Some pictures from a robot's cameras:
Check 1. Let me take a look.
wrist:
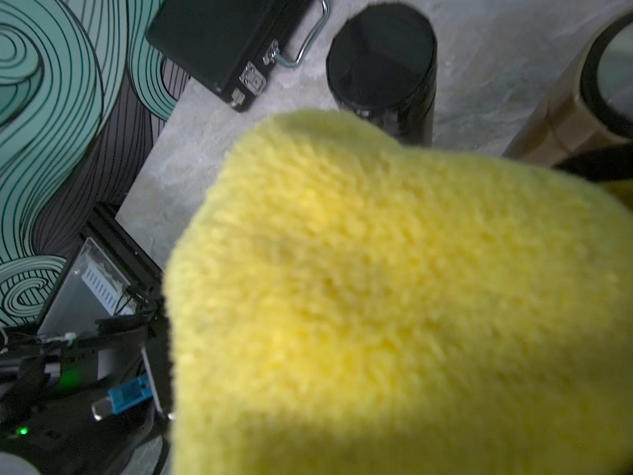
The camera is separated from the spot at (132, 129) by 21.5 in.
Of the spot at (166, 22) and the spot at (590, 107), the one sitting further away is the spot at (166, 22).
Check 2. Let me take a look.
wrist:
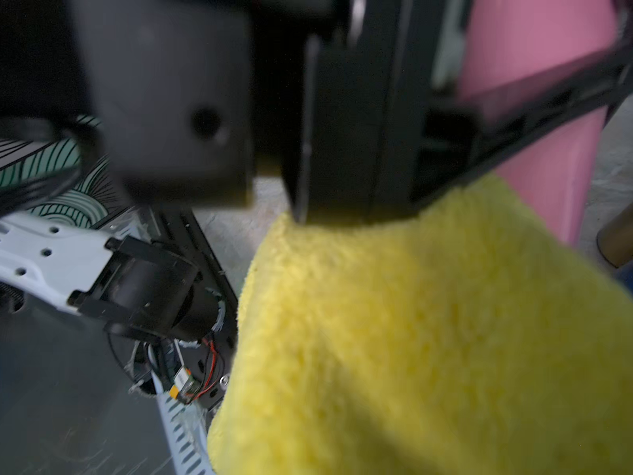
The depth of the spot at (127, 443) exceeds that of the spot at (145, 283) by 3.3 in.
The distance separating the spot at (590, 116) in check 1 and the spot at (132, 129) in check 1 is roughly 26.1 in.
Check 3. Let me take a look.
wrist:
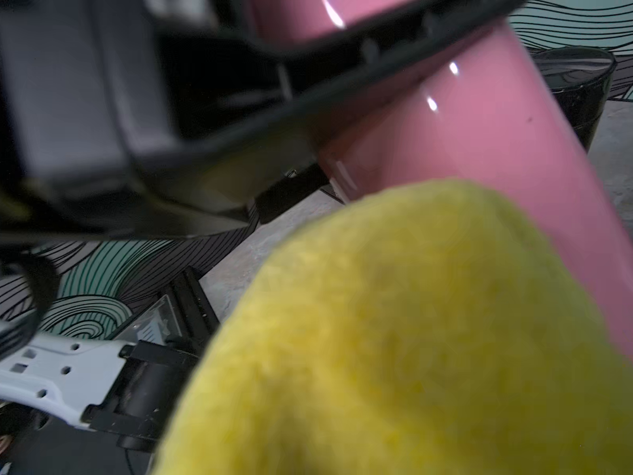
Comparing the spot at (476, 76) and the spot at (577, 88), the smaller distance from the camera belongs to the spot at (476, 76).
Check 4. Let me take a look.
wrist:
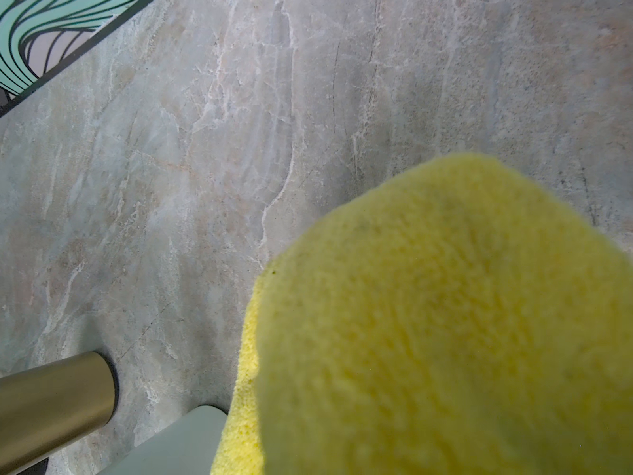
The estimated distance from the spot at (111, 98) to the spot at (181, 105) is 3.8 in.
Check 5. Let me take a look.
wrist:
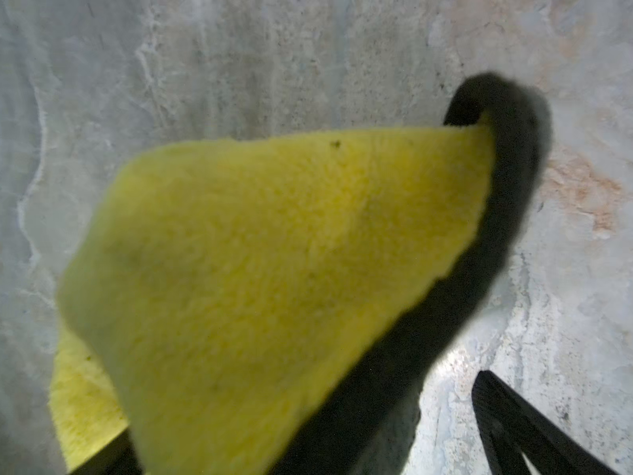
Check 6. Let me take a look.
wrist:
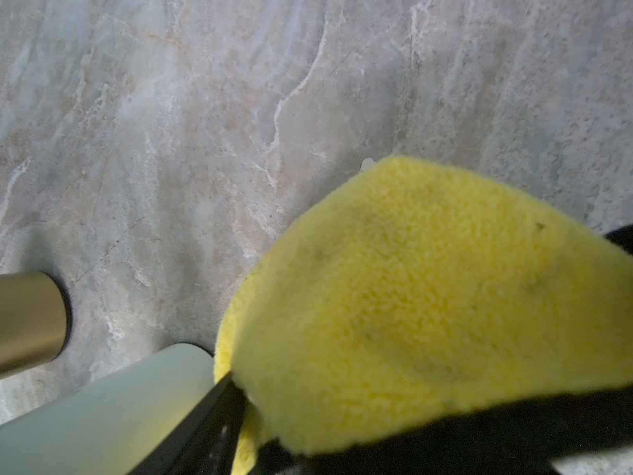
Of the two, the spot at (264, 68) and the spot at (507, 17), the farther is the spot at (264, 68).
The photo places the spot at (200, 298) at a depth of 6.6 in.
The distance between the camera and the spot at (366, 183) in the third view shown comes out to 2.7 in.
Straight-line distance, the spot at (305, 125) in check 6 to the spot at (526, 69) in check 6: 4.1 in.
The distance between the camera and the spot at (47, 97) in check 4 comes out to 12.8 in.
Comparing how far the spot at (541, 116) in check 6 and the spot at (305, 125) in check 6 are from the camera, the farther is the spot at (305, 125) in check 6.
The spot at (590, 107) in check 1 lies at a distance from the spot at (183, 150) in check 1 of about 21.2 in.
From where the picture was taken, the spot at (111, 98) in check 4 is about 11.0 in away.
